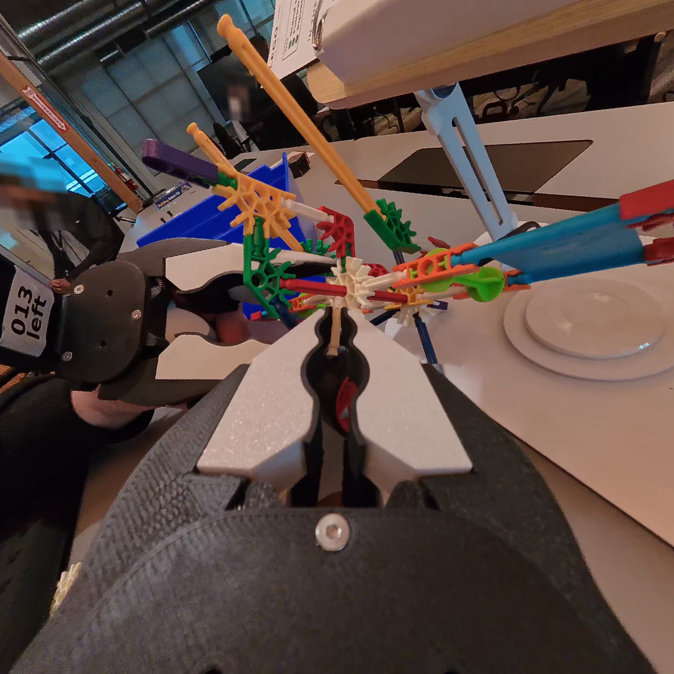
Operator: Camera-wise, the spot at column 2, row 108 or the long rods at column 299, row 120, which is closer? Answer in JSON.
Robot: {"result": "long rods at column 299, row 120"}
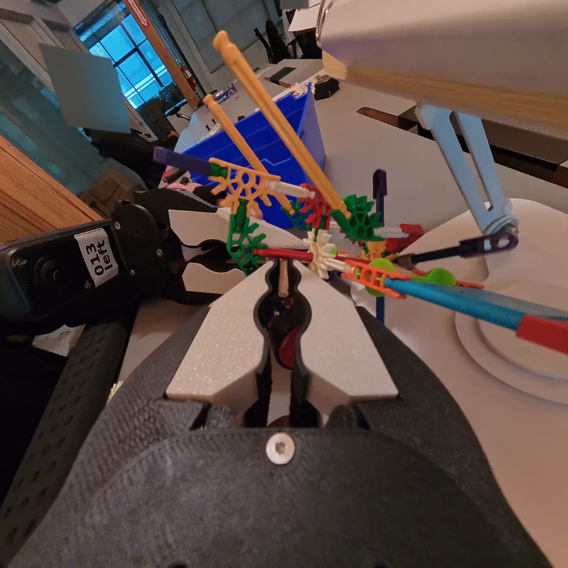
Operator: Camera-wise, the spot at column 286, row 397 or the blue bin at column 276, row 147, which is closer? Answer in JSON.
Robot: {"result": "spot at column 286, row 397"}
